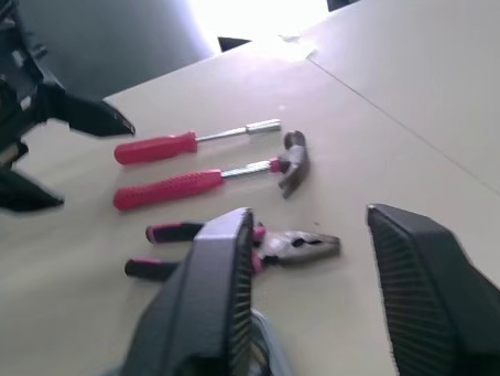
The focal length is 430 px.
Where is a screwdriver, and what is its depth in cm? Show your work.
Position in the image: (159, 148)
Opposite edges: (115, 157), (280, 125)
Apparent span = √((280 − 115)² + (157 − 125)²) = 168 px
Real span ≈ 17.1 cm
Distance from the camera = focal length × real span / apparent span = 430 × 17.1 / 168 = 43.8 cm
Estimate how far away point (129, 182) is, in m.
0.425
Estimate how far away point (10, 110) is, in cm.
26.6
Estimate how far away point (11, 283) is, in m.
0.350
